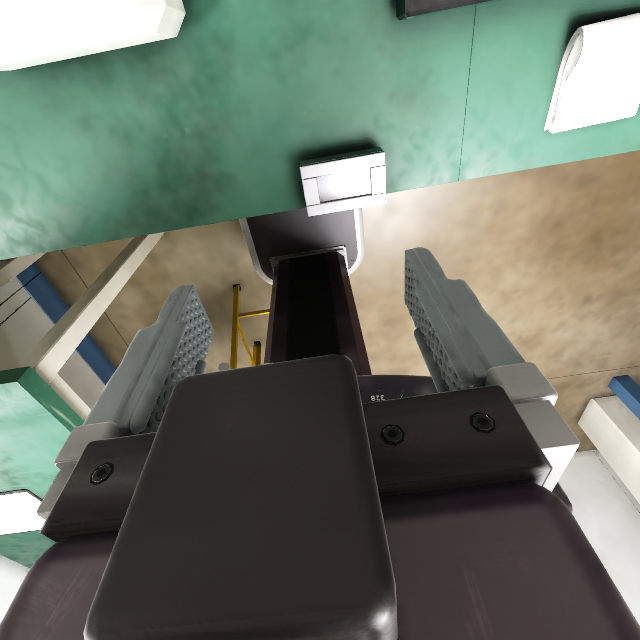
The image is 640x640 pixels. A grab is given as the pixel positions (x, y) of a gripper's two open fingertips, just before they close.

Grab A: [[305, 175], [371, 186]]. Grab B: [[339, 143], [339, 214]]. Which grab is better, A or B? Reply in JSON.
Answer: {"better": "B", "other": "too_narrow"}

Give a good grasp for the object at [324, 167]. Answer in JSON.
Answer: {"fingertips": [[338, 144], [346, 212]]}

